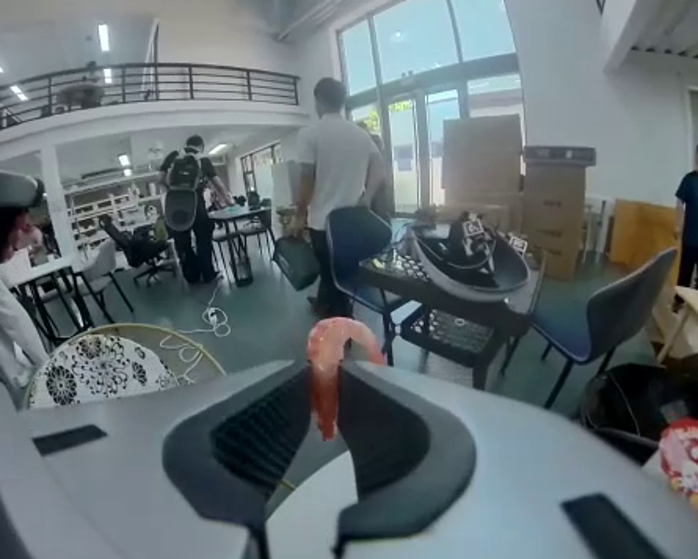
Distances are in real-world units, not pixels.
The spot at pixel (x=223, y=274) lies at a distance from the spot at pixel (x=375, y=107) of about 14.0 ft.
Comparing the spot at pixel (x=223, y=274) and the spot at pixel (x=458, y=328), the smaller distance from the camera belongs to the spot at pixel (x=458, y=328).
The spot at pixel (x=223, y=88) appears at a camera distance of 11.3 ft.
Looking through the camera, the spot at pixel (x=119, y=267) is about 9.7 ft away.
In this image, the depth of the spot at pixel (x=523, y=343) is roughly 4.3 ft.
